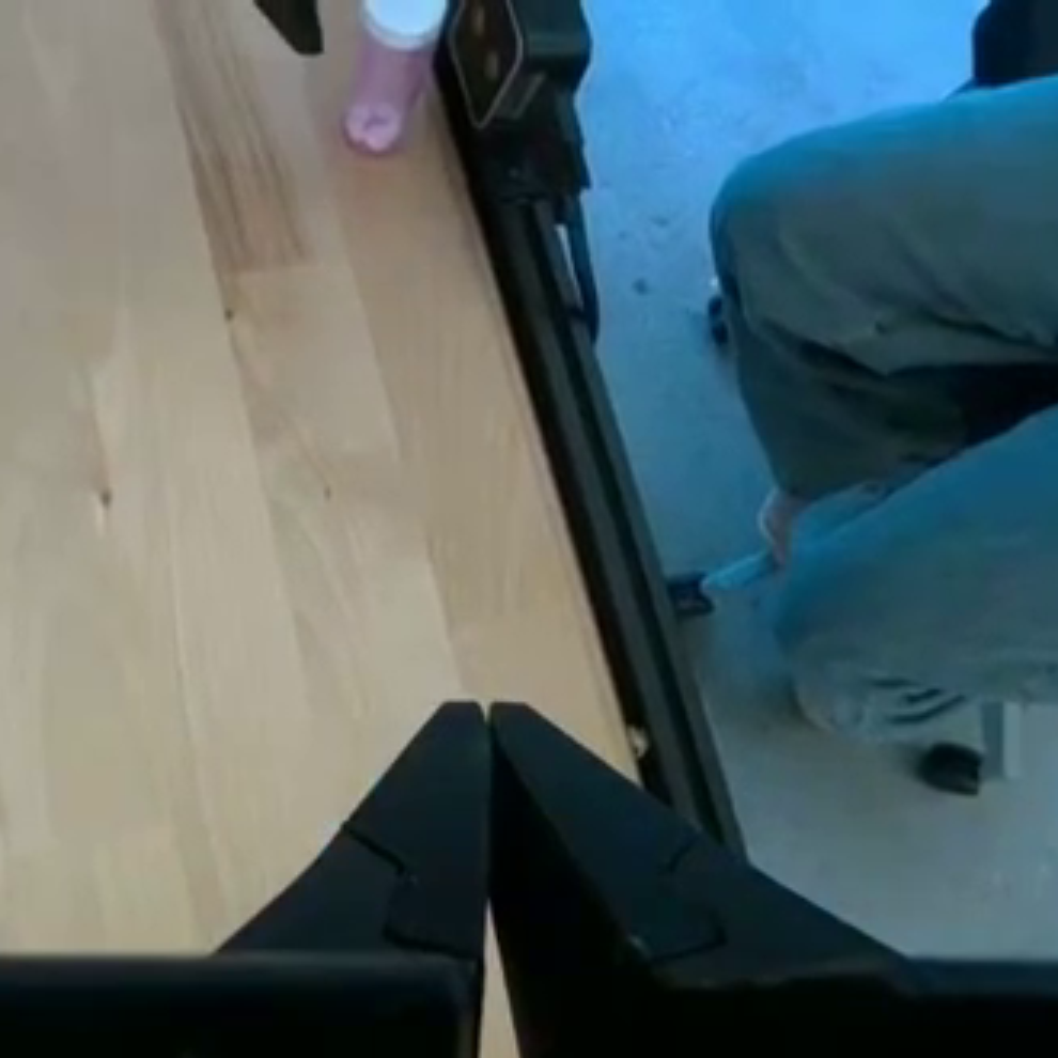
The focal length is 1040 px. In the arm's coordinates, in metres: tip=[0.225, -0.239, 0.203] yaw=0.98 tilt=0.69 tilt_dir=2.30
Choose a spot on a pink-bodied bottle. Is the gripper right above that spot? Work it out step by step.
Pink-bodied bottle: at (386, 113)
Going straight down, the gripper lands at: (278, 872)
Error right in the image ≈ 0.025 m
Error up in the image ≈ 0.252 m
Image right, in the arm's axes = (cos(yaw), sin(yaw)) = (cos(0.98), sin(0.98)) = (0.557, 0.830)
Image up, in the arm's axes = (-sin(yaw), cos(yaw)) = (-0.830, 0.557)
Move = error right · image right + error up · image up = 0.025 · (0.557, 0.830) + 0.252 · (-0.830, 0.557) = (-0.195, 0.161) m
New position = tip + move = (0.225, -0.239) + (-0.195, 0.161) = (0.030, -0.078) m
Distance to move = √((-0.195)² + 0.161²) = 0.253 m
Lined up (within 0.02 m)? 0.253 ≥ 0.02, so no
